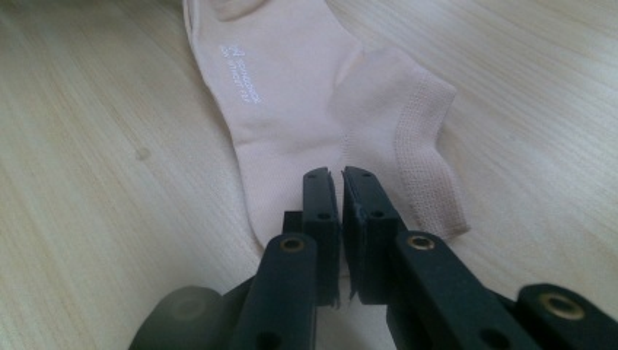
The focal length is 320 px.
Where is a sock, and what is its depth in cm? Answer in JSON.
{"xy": [282, 60], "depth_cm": 15.2}
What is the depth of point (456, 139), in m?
0.144
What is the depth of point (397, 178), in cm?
10.1
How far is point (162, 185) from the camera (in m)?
0.123
